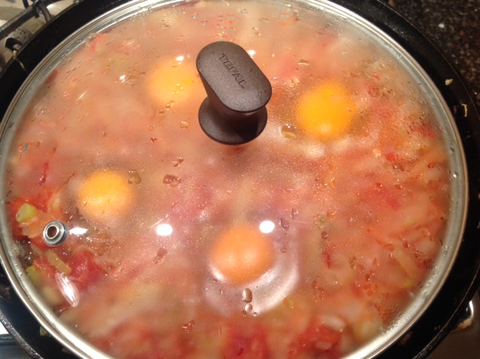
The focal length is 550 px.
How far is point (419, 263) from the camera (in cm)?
34.5
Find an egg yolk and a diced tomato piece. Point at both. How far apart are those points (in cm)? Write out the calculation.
Egg yolk: pixel (242, 254), depth ≈ 34.3 cm
Diced tomato piece: pixel (84, 268), depth ≈ 34.2 cm
Gap in the image plane ≈ 9.8 cm
Depth gap = 34.3 - 34.2 = 0.1 cm
Straight-line distance = √(gap in the image plane² + depth gap²) = √(9.8² + 0.1²) = 9.8 cm
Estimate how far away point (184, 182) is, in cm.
35.0
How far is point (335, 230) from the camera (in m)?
0.345
